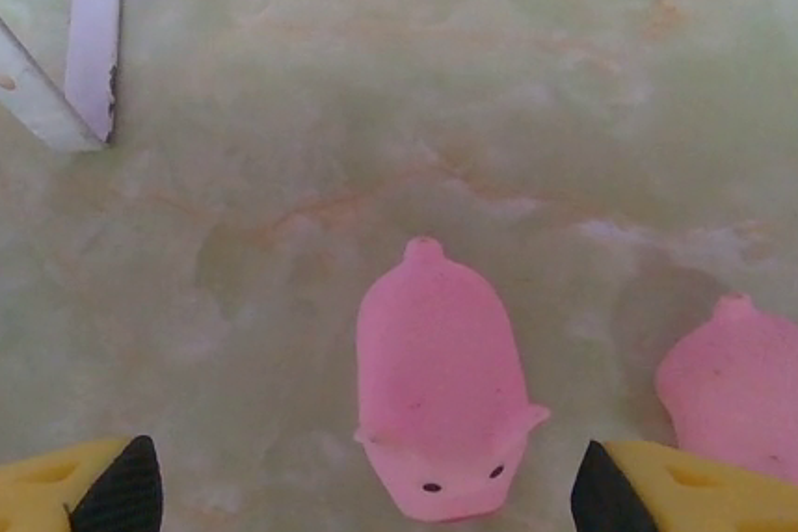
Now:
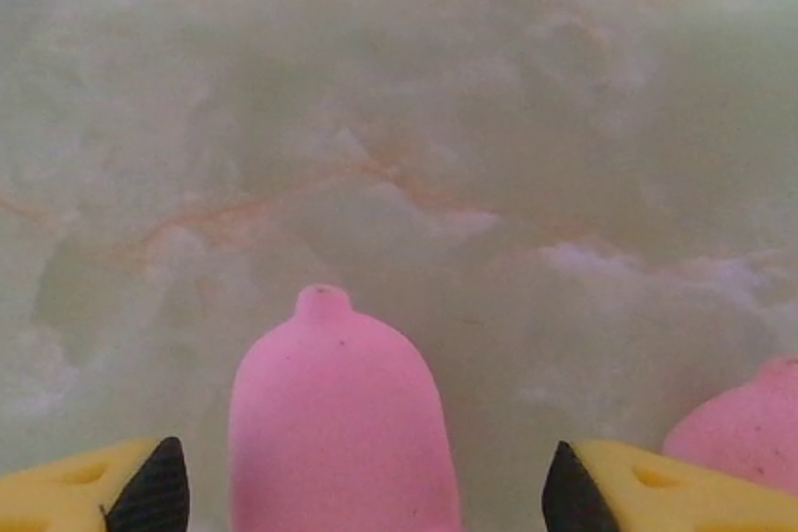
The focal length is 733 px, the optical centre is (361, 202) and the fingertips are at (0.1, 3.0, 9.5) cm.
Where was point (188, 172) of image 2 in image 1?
[306, 174]
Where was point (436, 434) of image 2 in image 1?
[509, 341]
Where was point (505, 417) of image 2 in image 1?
[554, 350]
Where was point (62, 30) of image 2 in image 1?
[206, 74]
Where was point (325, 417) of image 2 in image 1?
[431, 325]
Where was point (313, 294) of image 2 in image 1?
[417, 243]
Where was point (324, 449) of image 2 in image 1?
[432, 346]
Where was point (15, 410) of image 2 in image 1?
[184, 353]
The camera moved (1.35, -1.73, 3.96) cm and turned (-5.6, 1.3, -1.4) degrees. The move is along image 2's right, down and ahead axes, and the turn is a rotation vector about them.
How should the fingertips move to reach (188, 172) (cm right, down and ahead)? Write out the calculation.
In image 1: (306, 174)
Lens distortion: small
Without the rotation = (306, 174) rotated by (5.6, -1.3, 1.4) degrees = (290, 100)
Disparity in x = 290 - 188 = 102 px
Pixels from centre = 290 - 361 = -71 px
Depth = (focal length × move right - pixels from centre × move ahead) / disparity = (733 × 1.35 - (-71) × 3.96) / 102 = (989.55 - (-281.16)) / 102 = 1270.71 / 102 = 12.5 cm
Right of the camera = (x - centre x) × depth / focal length = (188 - 361) × 12.5 / 733 = -3.0 cm
Down from the camera = (y - centre y) × depth / focal length = (172 - 202) × 12.5 / 733 = -0.5 cm
From the fingertips = (right, down, depth) - fingertips = (-3.0, -0.5, 12.5) - (0.1, 3.0, 9.5) = (-3.1, -3.5, 3.0) cm
Between the fingers? no
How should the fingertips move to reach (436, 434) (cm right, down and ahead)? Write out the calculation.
In image 1: (509, 341)
Lens distortion: small
Without the rotation = (509, 341) rotated by (5.6, -1.3, 1.4) degrees = (487, 271)
Disparity in y = 271 - 434 = -163 px
Pixels from centre = 271 - 202 = 69 px
Depth = (focal length × move down - pixels from centre × move ahead) / disparity = (733 × (-1.73) - 69 × 3.96) / (-163) = (-1268.09 - 273.24) / (-163) = -1541.33 / (-163) = 9.5 cm
Right of the camera = (x - centre x) × depth / focal length = (436 - 361) × 9.5 / 733 = 1.0 cm
Down from the camera = (y - centre y) × depth / focal length = (434 - 202) × 9.5 / 733 = 3.0 cm
From the fingertips = (right, down, depth) - fingertips = (1.0, 3.0, 9.5) - (0.1, 3.0, 9.5) = (0.9, 0.0, 0.0) cm
Between the fingers? yes
